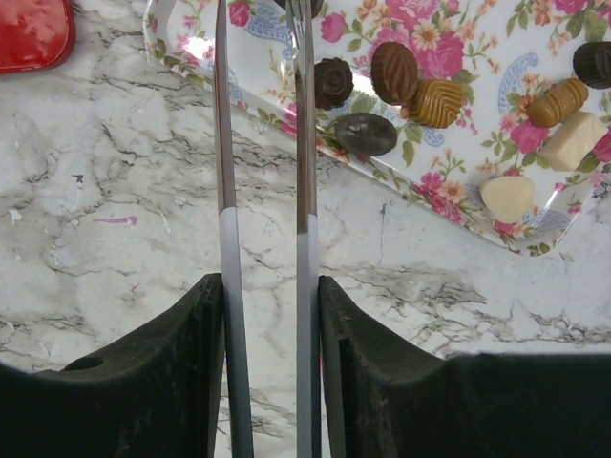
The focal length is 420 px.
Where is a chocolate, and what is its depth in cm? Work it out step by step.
Pixel: (606, 66)
Edges: (605, 42), (605, 88)
Span in pixels = 88 - 42 = 46 px
Actual span ~ 2.7 cm
Depth = focal length * actual span / span in pixels = 420 * 2.7 / 46 = 24.7 cm
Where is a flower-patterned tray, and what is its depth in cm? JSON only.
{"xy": [488, 45], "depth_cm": 25.0}
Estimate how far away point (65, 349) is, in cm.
28.2
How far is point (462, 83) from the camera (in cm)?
25.5
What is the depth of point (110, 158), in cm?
25.0
